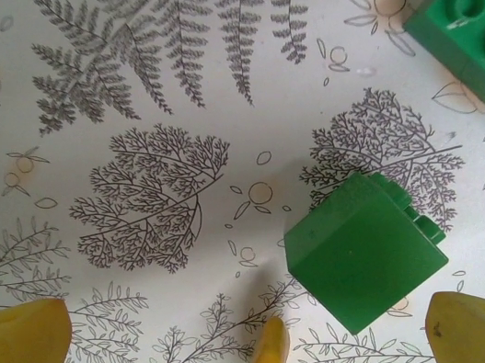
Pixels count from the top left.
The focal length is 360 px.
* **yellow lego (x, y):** Can't see any yellow lego.
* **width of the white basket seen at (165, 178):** White basket not visible.
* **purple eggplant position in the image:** Can't see any purple eggplant.
